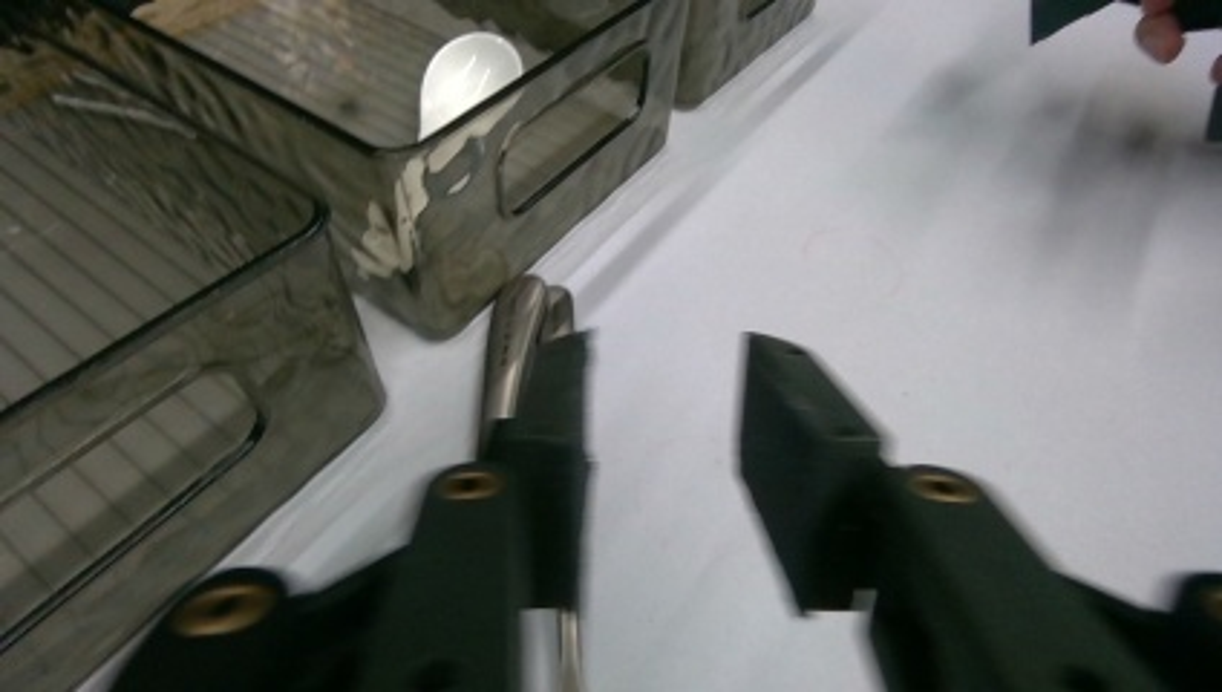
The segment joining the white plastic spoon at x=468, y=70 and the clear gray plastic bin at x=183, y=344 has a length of 0.199m.
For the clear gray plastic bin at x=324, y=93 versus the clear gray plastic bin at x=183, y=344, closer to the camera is the clear gray plastic bin at x=183, y=344.
